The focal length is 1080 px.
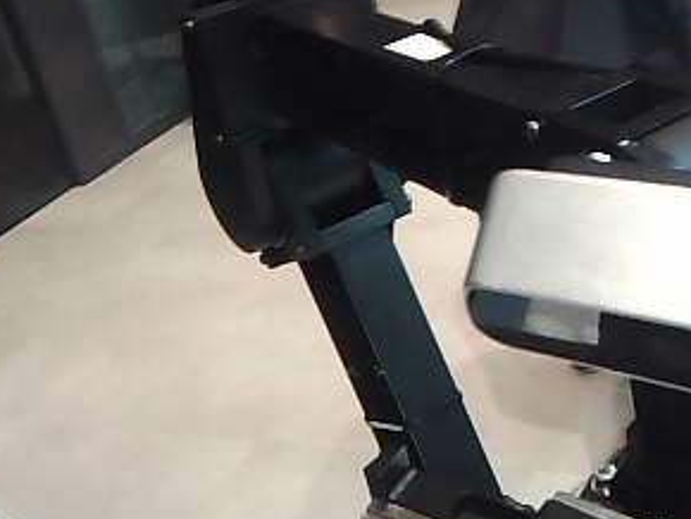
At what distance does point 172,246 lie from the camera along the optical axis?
3.409m

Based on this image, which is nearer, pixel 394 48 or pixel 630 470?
pixel 630 470

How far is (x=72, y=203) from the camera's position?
13.030 feet

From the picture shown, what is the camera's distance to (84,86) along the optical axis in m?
3.917

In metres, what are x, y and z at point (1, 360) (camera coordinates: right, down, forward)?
(-0.893, 0.261, 3.006)

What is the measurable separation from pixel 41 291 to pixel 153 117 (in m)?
1.070

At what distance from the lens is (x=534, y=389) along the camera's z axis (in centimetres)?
224.7

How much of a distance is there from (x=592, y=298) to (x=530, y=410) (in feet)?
6.808

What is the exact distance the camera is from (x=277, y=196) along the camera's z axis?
0.510 m

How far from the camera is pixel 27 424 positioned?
2676 millimetres

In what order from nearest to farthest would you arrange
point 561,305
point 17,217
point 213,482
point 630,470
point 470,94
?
point 561,305
point 630,470
point 470,94
point 213,482
point 17,217

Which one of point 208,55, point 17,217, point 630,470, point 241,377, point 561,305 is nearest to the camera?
point 561,305

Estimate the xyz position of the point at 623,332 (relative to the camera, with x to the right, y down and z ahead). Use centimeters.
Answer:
(4.2, 1.1, 16.1)

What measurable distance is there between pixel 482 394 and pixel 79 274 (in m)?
1.565

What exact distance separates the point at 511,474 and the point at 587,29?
89.2 centimetres

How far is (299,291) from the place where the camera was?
9.667ft

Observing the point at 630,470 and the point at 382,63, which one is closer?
the point at 630,470

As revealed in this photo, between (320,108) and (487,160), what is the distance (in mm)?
116

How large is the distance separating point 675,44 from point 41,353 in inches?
79.33

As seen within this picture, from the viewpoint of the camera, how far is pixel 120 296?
3.179m

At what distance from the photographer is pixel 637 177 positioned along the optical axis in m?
0.162

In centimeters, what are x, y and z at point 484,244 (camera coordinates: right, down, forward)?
(2.2, -0.2, 17.4)
